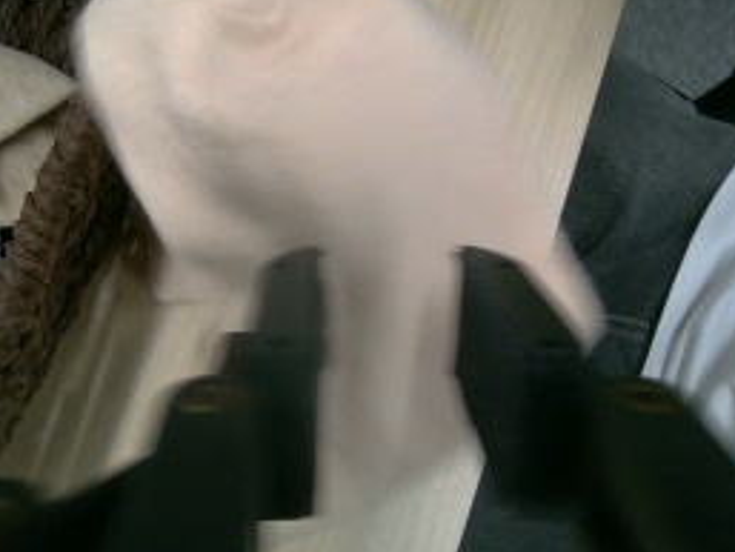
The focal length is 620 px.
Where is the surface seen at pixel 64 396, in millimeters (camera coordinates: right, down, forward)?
(-108, 43, 214)

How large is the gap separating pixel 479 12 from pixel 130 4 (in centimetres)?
21.8

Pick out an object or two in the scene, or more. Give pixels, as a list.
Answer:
- sock [321,158]

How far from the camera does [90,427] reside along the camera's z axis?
0.216 m

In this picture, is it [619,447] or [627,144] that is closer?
[619,447]

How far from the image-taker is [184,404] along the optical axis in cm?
6.9

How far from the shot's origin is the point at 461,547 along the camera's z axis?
1.120ft

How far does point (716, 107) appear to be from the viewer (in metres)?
0.535

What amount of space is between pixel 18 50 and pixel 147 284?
93mm

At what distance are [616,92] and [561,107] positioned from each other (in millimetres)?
107

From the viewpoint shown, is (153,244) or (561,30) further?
(561,30)

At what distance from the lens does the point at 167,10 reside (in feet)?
0.322

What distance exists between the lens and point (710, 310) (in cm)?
34.9

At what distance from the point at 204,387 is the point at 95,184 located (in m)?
0.065

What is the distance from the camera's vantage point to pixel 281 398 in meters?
0.077

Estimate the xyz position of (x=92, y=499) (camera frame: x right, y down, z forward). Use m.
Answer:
(-0.029, 0.023, 0.064)

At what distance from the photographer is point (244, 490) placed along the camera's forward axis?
58 mm

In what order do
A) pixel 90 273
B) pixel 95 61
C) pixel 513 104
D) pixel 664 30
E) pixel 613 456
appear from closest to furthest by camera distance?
1. pixel 613 456
2. pixel 95 61
3. pixel 90 273
4. pixel 513 104
5. pixel 664 30
